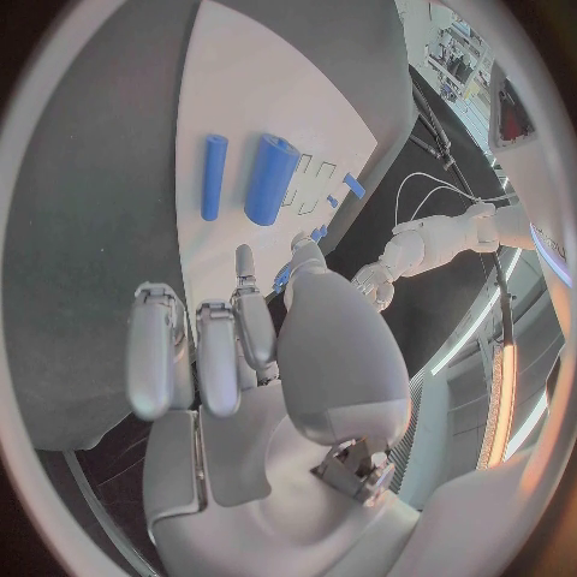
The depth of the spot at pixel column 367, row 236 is 73.6 centimetres.
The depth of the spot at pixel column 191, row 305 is 19.4 centimetres.
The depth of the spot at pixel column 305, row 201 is 20.1 centimetres.
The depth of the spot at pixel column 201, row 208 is 10.6 centimetres.
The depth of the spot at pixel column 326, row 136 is 15.7 centimetres.
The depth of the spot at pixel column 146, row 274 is 11.0 centimetres.
